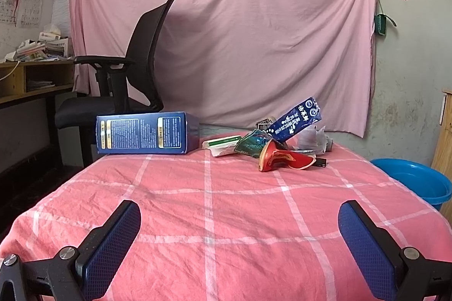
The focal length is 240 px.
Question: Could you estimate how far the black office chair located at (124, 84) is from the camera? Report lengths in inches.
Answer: The black office chair located at (124, 84) sits about 29.2 inches away.

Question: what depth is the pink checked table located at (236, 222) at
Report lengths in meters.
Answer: 0.243 meters from the camera.

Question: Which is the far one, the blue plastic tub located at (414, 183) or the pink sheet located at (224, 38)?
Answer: It would be the pink sheet.

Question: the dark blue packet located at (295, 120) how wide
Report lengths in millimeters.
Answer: 38 millimeters

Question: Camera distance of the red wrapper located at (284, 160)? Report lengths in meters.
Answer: Looks like 0.364 meters.

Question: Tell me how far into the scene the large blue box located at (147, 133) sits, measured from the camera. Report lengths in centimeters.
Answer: It's roughly 39.9 centimeters from the lens.

